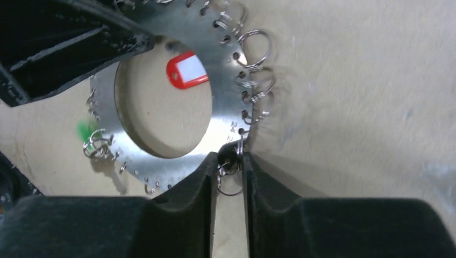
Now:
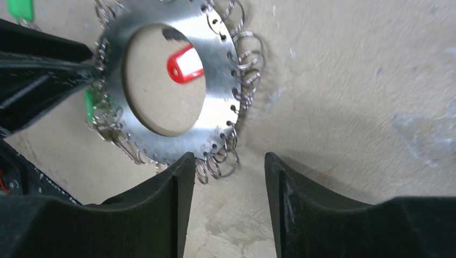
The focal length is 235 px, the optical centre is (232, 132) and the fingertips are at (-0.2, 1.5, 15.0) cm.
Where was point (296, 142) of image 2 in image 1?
[311, 183]
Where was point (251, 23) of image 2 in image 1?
[268, 53]
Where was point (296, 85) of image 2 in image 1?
[313, 122]
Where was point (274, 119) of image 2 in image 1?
[287, 156]
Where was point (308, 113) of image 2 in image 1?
[326, 152]
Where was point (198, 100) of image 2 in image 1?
[201, 115]
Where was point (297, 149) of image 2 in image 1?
[311, 190]
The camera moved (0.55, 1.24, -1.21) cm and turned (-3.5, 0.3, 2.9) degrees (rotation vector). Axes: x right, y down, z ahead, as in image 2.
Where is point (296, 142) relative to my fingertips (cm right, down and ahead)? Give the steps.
In image 1: (311, 183)
Lens distortion: small
Corrected for the turn = (311, 183) rotated by (3.5, -0.3, -2.9) degrees = (311, 164)
Shift in y = 164 - 142 = 22 px
Pixels from centre = 164 - 132 = 32 px
Depth = (focal length * move down - pixels from centre * move ahead) / shift = (235 * 1.24 - 32 * (-1.21)) / 22 = (291.4 - (-38.72)) / 22 = 330.12 / 22 = 15.0 cm
Right of the camera = (x - centre x) * depth / focal length = (296 - 232) * 15.0 / 235 = 4.1 cm
Down from the camera = (y - centre y) * depth / focal length = (142 - 132) * 15.0 / 235 = 0.6 cm
Offset = (right, down, depth) - fingertips = (4.1, 0.6, 15.0) - (-0.2, 1.5, 15.0) = (4.3, -0.9, 0.0) cm
Is that point where the fingertips would close? maybe
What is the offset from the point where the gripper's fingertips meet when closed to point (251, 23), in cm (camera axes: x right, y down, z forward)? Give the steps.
In image 1: (268, 53)
Lens distortion: small
Corrected for the turn = (268, 53) rotated by (3.5, -0.3, -2.9) degrees = (263, 35)
Shift in x = 263 - 251 = 12 px
Pixels from centre = 263 - 232 = 31 px
Depth = (focal length * move right - pixels from centre * move ahead) / shift = (235 * 0.55 - 31 * (-1.21)) / 12 = (129.25 - (-37.51)) / 12 = 166.76 / 12 = 13.9 cm
Right of the camera = (x - centre x) * depth / focal length = (251 - 232) * 13.9 / 235 = 1.1 cm
Down from the camera = (y - centre y) * depth / focal length = (23 - 132) * 13.9 / 235 = -6.4 cm
Offset = (right, down, depth) - fingertips = (1.1, -6.4, 13.9) - (-0.2, 1.5, 15.0) = (1.3, -7.9, -1.1) cm
Is that point where the fingertips would close? no
